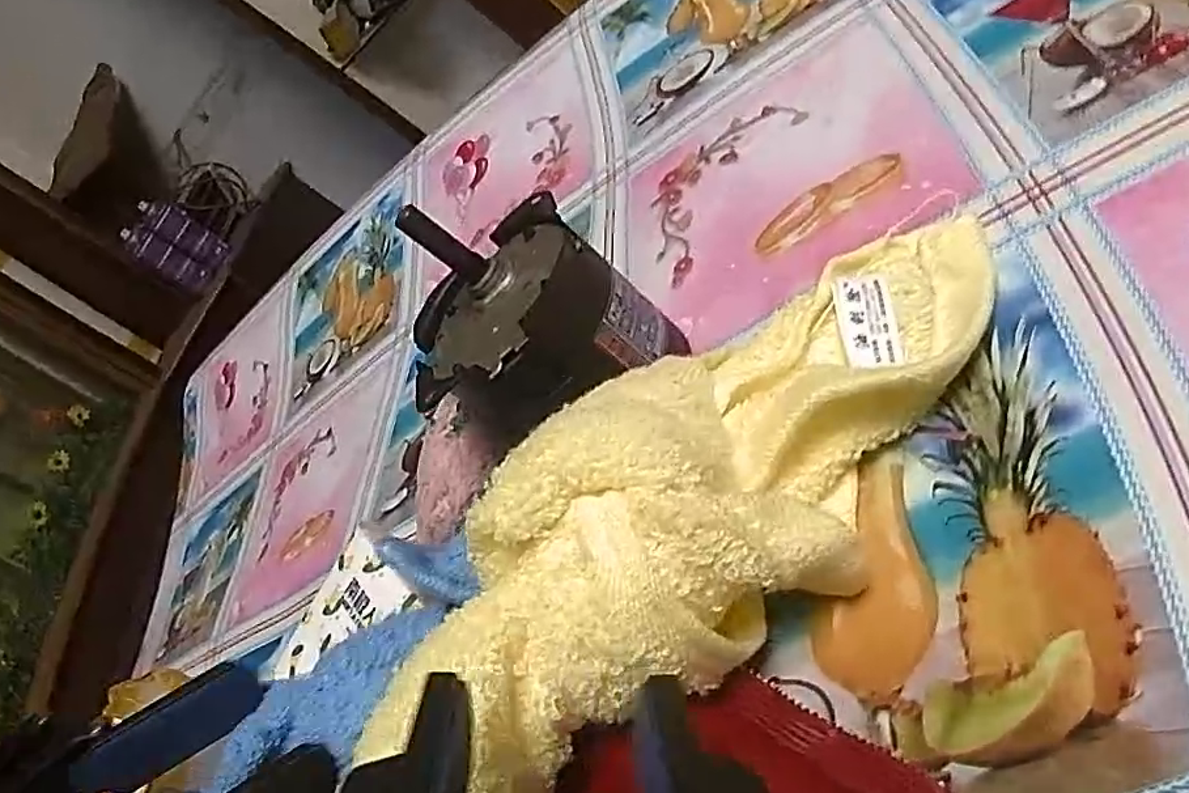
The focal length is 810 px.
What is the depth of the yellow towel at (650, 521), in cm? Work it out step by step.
Actual size: about 6.1 cm
Edge pixels: (555, 415), (760, 643)
Size in the image = sqrt((760 - 555)^2 + (643 - 415)^2) = 307 px
Depth = focal length * actual size / size in the image = 810 * 6.1 / 307 = 16.1 cm
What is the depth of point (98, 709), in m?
1.076
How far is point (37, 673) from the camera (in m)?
1.041
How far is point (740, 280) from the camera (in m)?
0.234
